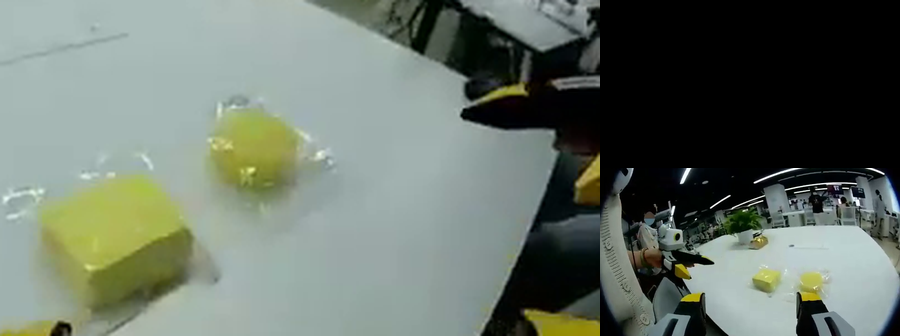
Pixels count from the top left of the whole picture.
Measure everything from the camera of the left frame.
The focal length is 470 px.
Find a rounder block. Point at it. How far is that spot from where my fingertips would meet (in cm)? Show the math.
Where the fingertips would meet: at (285, 290), depth ≈ 12.4 cm
Rounder block: at (253, 151), depth ≈ 40.4 cm
Forward = object depth - fingertip depth = 40.4 - 12.4 = 28.0 cm
Right of the fingertips ≈ -3.3 cm
Down from the fingertips ≈ -1.4 cm
Total distance = sqrt(forward^2 + right^2 + down^2) = sqrt(28.0^2 + (-3.3)^2 + (-1.4)^2) = 28.2 cm
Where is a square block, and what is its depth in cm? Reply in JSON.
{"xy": [115, 239], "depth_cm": 27.7}
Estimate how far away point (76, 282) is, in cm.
26.1
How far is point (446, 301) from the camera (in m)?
0.344
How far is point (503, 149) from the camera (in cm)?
59.9
